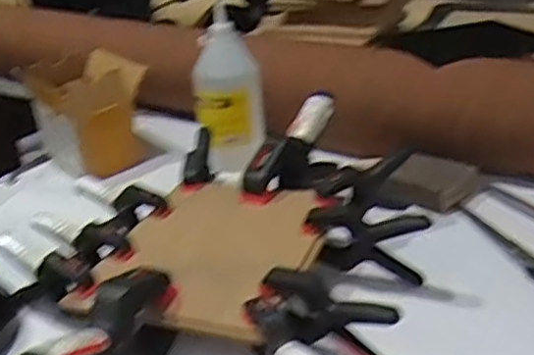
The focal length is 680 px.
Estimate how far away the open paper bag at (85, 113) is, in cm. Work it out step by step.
Edges: (29, 93), (147, 67)
Real size ~ 15.4 cm
Apparent size = sqrt((147 - 29)**2 + (93 - 67)**2) = 121 px
Depth = focal length * real size / apparent size = 680 * 15.4 / 121 = 86.5 cm
